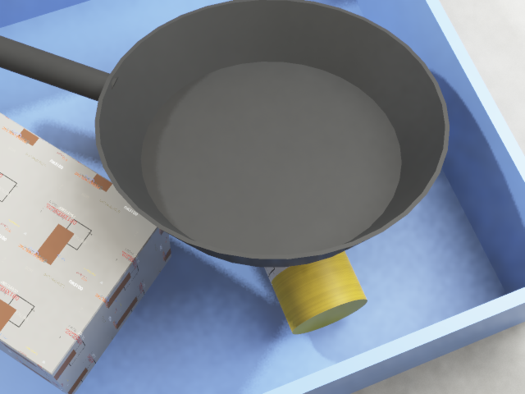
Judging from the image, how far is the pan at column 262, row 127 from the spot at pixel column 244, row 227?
The pan at column 262, row 127 and the spot at pixel column 244, row 227 sit about 9.1 centimeters from each other.

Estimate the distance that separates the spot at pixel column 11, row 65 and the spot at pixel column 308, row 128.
The direct distance between the spot at pixel column 11, row 65 and the spot at pixel column 308, row 128 works out to 21.5 centimeters.

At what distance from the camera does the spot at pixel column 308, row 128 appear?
By my estimate, the spot at pixel column 308, row 128 is 66.5 centimeters from the camera.

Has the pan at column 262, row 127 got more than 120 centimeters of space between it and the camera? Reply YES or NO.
NO.

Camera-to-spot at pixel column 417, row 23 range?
In camera coordinates, the spot at pixel column 417, row 23 has a depth of 69.4 centimeters.

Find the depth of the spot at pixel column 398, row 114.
The spot at pixel column 398, row 114 appears at a camera distance of 66.4 centimeters.

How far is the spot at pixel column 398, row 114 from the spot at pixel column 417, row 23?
The distance of the spot at pixel column 398, row 114 from the spot at pixel column 417, row 23 is about 8.1 centimeters.

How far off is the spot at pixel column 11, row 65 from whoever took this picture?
The distance from the camera to the spot at pixel column 11, row 65 is 64.0 centimeters.

